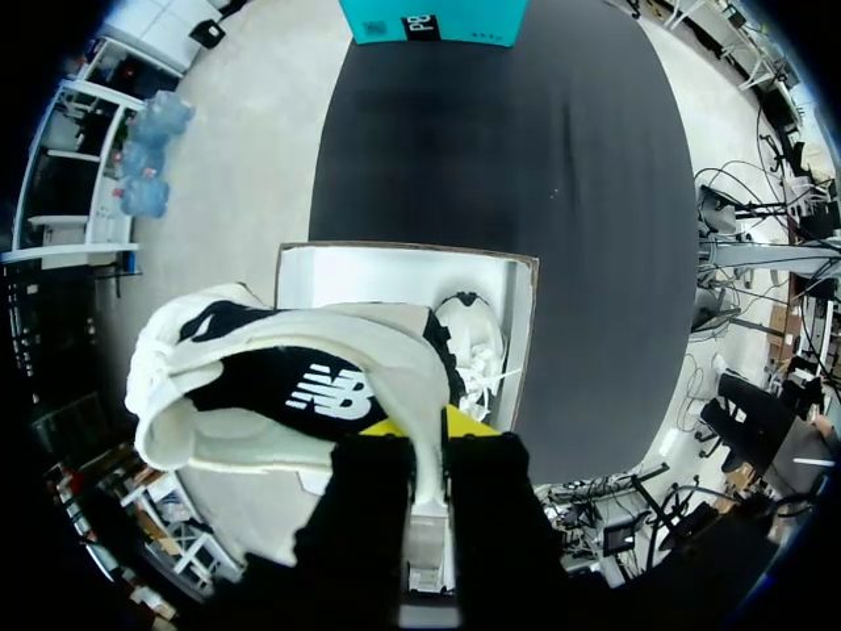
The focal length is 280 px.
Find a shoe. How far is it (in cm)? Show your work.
Position in the image: (477, 345)
Edge pixels: (461, 294), (490, 409)
Size in the image = √((490 - 461)² + (409 - 294)²) = 119 px
Real size ≈ 14.5 cm
Distance = focal length × real size / size in the image = 280 × 14.5 / 119 = 34.1 cm
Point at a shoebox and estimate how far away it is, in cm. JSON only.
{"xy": [319, 272], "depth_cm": 37.8}
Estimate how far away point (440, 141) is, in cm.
34.8
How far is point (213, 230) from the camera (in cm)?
40.9
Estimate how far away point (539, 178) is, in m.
0.346
